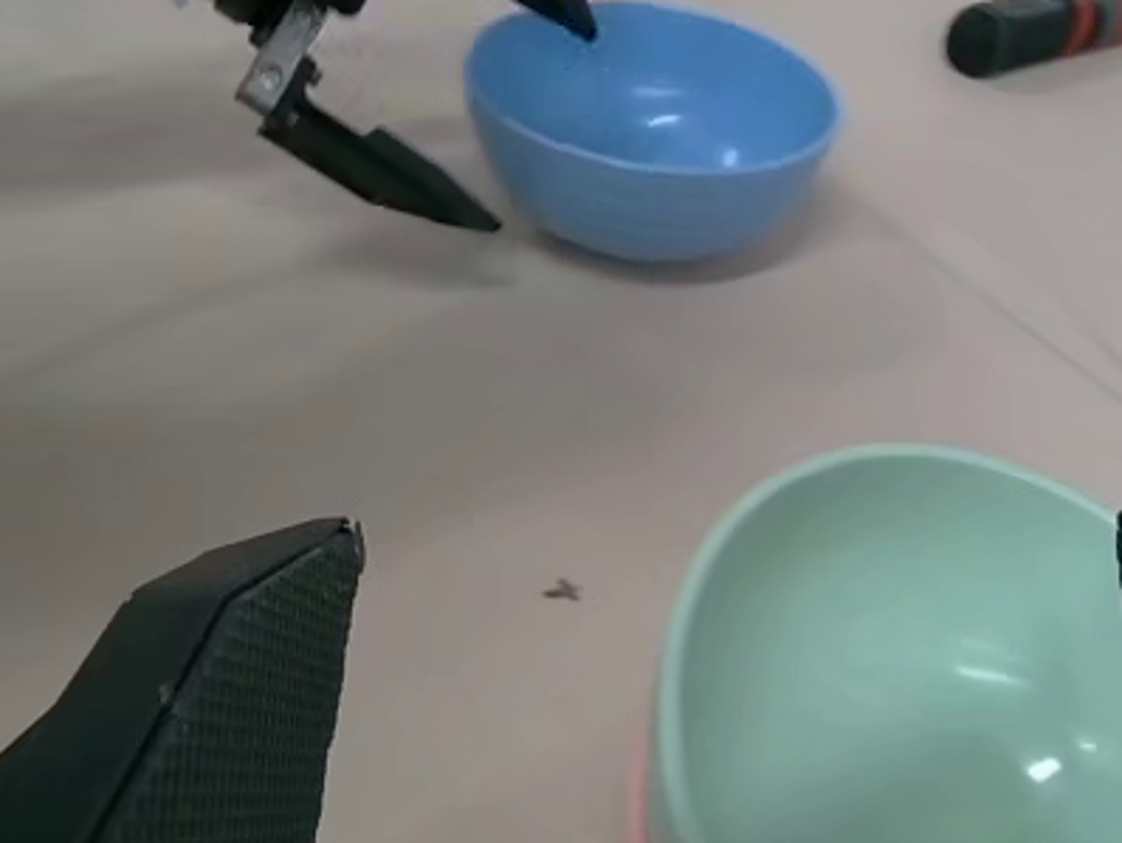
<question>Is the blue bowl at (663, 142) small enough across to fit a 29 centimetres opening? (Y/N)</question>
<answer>Y.</answer>
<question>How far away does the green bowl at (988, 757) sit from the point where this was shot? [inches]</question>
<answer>9.5 inches.</answer>
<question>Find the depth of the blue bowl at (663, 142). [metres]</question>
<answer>0.441 metres.</answer>
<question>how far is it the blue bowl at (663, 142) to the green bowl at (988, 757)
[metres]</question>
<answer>0.280 metres.</answer>
